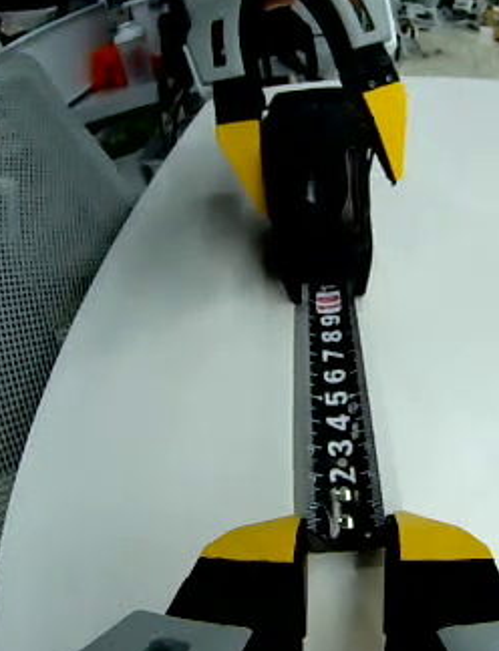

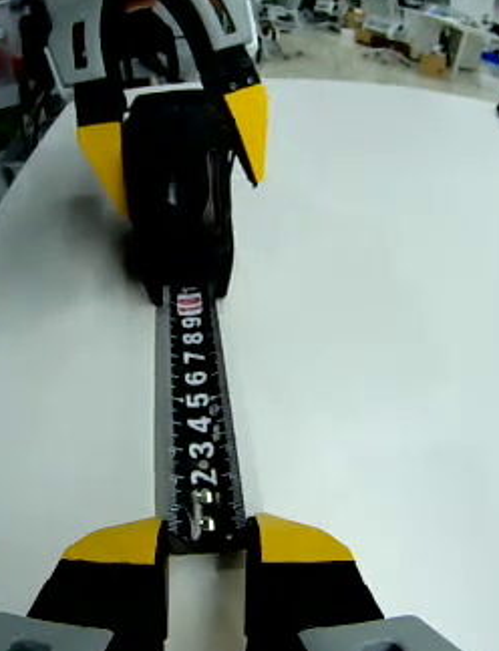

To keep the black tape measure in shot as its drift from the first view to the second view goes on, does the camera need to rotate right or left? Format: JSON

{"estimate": "left"}

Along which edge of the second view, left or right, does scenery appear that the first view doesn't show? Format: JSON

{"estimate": "right"}

